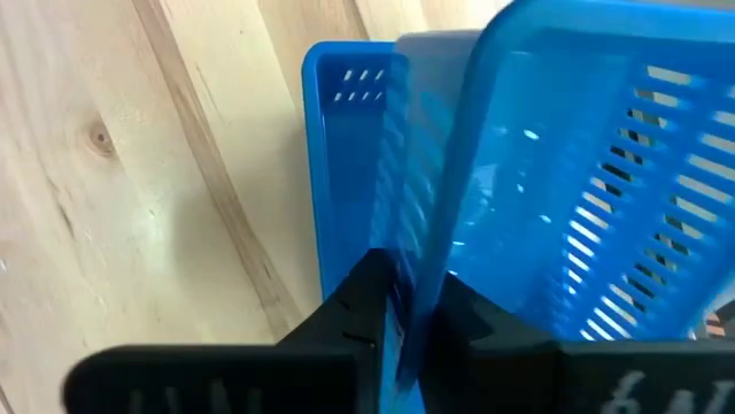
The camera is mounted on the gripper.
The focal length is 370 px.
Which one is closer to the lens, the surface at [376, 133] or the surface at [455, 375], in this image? The surface at [455, 375].
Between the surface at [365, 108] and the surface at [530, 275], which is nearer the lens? The surface at [530, 275].
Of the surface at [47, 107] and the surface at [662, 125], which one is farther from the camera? The surface at [47, 107].
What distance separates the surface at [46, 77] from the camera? Roughly 17.3 cm.
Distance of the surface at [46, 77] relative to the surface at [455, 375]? Roughly 21.6 cm.
